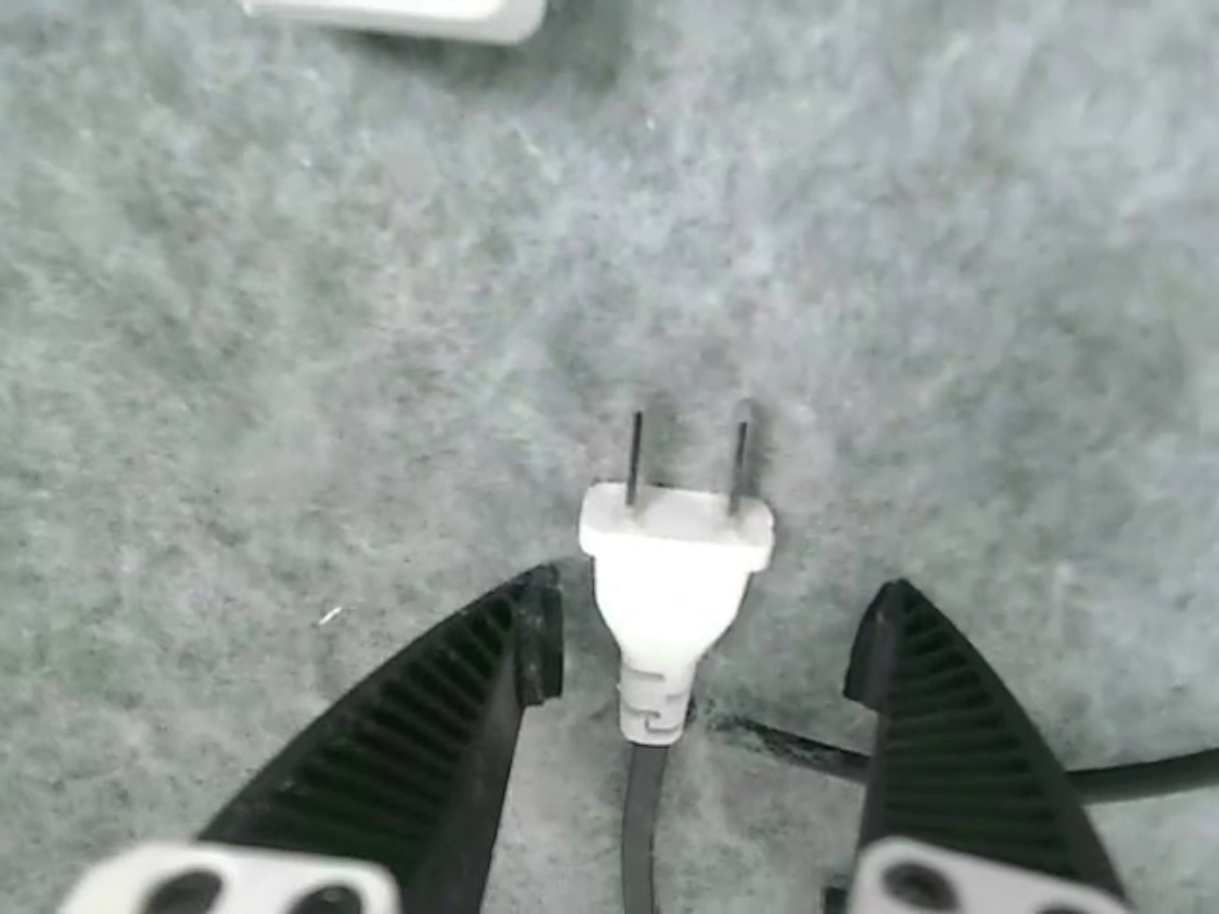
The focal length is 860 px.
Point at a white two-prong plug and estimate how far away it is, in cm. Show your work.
Location: (675, 553)
Opposite edges: (595, 592), (770, 553)
Span in pixels = sqrt((770 - 595)^2 + (592 - 553)^2) = 179 px
True span: about 2.4 cm
Depth = focal length * true span / span in pixels = 860 * 2.4 / 179 = 11.5 cm
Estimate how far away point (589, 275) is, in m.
0.104
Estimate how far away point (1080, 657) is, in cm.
12.7
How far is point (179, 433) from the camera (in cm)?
11.7
